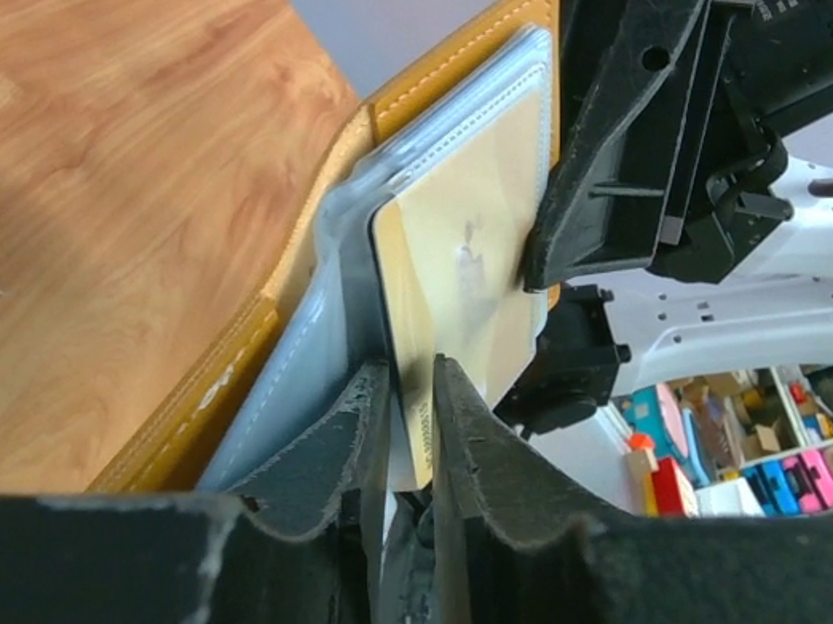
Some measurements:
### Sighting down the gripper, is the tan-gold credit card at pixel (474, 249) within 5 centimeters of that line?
Yes

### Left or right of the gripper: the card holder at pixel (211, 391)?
Left

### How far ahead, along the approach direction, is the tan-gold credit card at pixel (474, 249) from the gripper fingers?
Around 1.9 centimeters

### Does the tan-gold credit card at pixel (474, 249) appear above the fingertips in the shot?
Yes

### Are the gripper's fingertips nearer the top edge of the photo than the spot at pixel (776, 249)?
No

